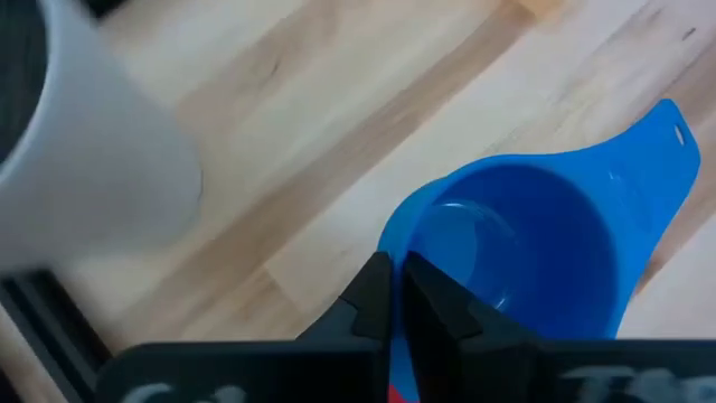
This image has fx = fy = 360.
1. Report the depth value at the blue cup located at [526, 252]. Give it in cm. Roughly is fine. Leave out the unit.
15
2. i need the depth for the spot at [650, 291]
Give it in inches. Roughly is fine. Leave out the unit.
9
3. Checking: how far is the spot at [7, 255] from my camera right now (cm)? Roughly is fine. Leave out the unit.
12
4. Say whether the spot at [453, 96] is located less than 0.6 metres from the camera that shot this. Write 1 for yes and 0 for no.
1
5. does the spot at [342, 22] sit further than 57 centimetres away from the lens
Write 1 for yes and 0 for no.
0
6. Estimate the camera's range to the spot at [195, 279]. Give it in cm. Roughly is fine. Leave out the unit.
23
